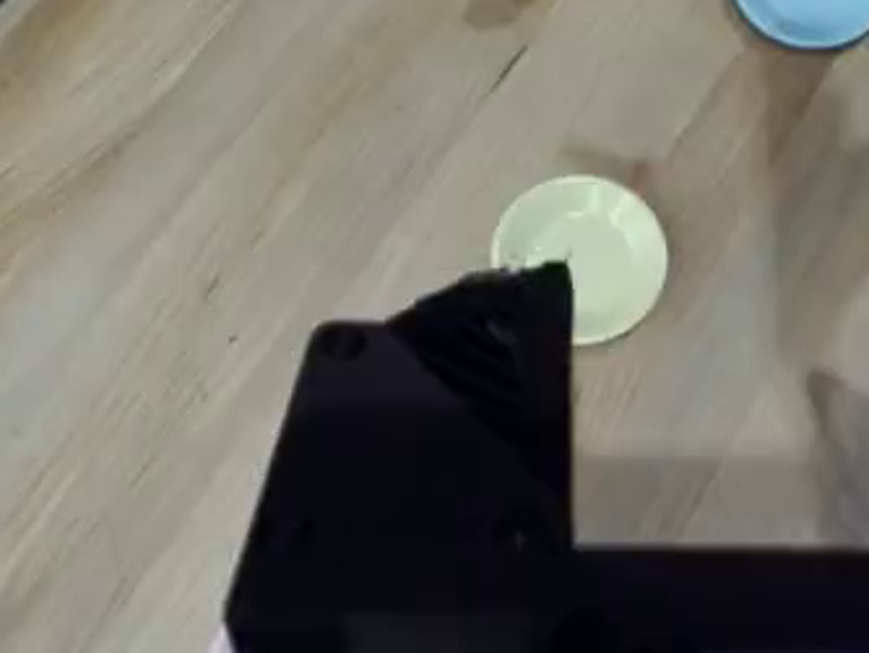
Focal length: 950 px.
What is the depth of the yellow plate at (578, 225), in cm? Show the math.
True size ≈ 7.8 cm
Edge pixels: (527, 193), (649, 310)
Size in pixels = sqrt((649 - 527)^2 + (310 - 193)^2) = 169 px
Depth = focal length * true size / size in pixels = 950 * 7.8 / 169 = 43.8 cm
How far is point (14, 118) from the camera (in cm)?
46.4
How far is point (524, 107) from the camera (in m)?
0.462
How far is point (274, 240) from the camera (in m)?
0.441
